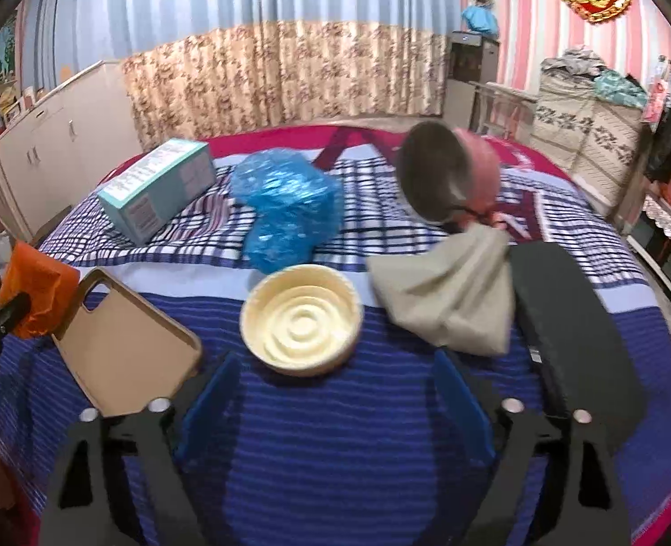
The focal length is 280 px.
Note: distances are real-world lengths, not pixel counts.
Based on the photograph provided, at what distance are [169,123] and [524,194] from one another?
229.8cm

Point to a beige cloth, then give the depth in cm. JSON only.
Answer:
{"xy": [451, 292], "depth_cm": 13.2}

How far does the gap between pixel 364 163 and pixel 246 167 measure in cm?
12.5

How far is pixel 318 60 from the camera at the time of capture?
176.7 cm

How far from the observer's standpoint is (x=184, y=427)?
2.41 inches

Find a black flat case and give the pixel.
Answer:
(572, 332)

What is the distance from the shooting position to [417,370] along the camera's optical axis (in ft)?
0.42

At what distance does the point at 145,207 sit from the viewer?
18.7cm

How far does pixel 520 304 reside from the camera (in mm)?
138

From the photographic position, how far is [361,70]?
194.8 centimetres

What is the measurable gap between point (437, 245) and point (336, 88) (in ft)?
7.92

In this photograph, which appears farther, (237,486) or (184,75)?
(184,75)

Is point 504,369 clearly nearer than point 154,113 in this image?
Yes

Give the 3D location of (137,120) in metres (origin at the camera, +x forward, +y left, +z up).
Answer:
(1.447, 1.487, 1.139)

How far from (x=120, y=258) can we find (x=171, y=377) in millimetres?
128

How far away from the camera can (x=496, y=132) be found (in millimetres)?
1946

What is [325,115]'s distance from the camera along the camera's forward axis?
216.3 centimetres

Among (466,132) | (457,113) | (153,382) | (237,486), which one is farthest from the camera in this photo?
(457,113)

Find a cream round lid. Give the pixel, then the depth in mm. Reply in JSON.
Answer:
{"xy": [302, 321], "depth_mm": 144}

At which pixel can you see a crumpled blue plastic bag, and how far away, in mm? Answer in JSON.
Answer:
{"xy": [286, 211], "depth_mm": 160}

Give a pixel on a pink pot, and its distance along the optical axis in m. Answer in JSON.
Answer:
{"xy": [446, 175], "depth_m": 0.182}

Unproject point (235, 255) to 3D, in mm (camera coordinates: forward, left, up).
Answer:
(184, 69, 12)
